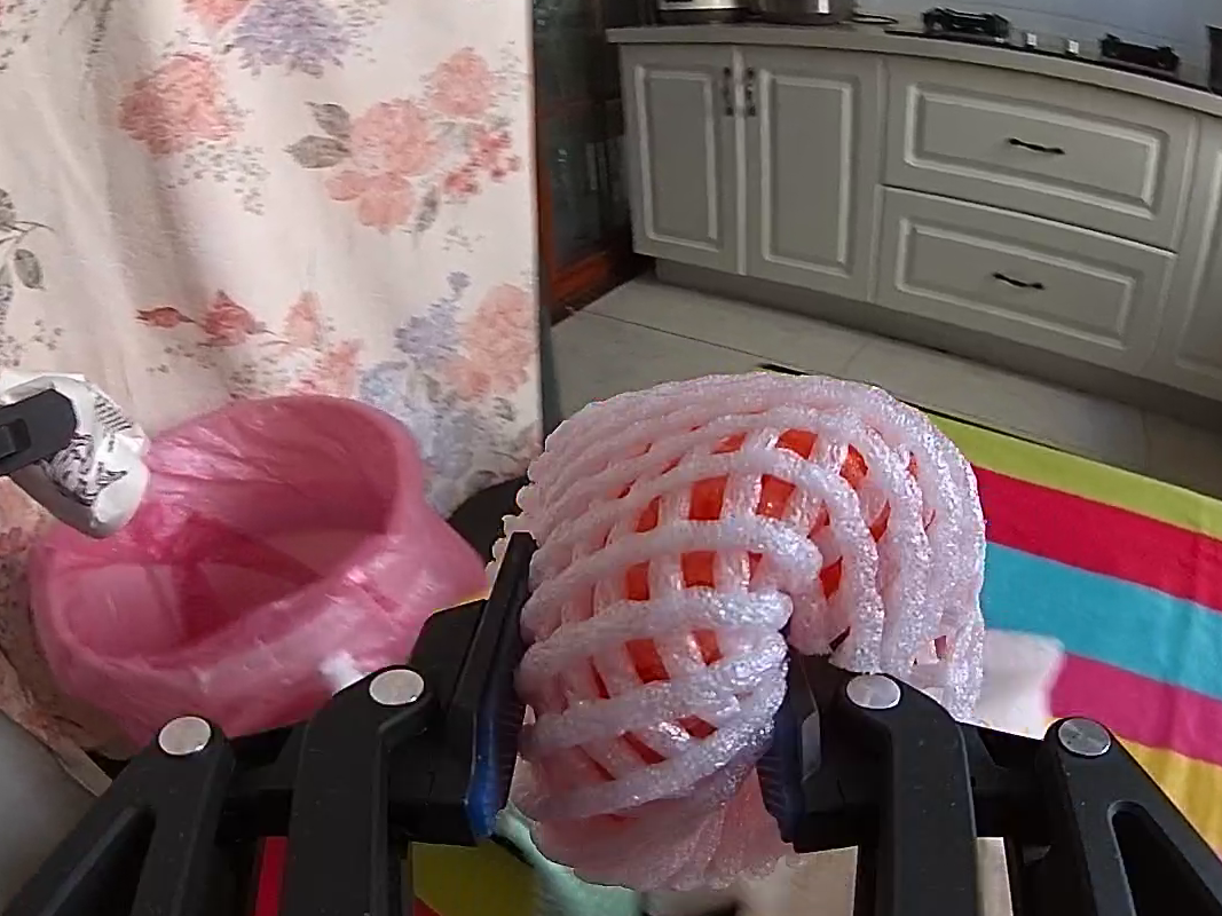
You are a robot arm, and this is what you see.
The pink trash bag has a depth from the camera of 47.7 centimeters.
